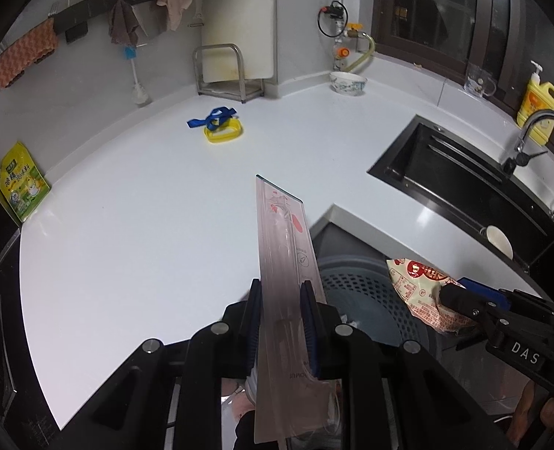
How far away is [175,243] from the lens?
25.0 cm

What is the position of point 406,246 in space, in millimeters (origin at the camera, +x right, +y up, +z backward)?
(158, -26, -242)

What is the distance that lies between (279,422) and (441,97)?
824 millimetres

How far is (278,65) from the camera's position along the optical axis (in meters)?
0.487

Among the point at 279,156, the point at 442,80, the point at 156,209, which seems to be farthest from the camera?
the point at 442,80

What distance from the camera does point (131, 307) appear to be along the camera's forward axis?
195 millimetres

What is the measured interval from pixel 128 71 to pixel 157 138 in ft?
0.839

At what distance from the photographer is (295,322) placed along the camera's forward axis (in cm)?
12.2

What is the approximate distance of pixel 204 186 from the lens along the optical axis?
31.1 centimetres

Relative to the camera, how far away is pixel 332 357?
0.067 meters

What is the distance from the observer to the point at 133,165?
36.4 centimetres

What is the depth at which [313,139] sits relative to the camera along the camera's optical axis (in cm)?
39.3

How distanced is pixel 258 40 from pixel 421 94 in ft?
1.724

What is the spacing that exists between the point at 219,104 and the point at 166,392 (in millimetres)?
624

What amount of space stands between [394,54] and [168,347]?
38.04 inches

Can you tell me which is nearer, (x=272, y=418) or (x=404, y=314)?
(x=272, y=418)

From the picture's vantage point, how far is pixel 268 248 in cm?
14.6

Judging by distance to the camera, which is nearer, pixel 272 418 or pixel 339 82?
pixel 272 418

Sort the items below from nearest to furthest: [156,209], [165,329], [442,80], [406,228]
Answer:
[165,329] → [406,228] → [156,209] → [442,80]

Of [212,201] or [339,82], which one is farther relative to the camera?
[339,82]

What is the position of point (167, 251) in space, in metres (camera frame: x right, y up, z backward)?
(-0.128, -0.031, -0.241)

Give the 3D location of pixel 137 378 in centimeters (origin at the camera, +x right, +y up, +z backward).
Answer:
(-4.6, -4.9, -5.0)

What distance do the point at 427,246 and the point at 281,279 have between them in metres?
0.214
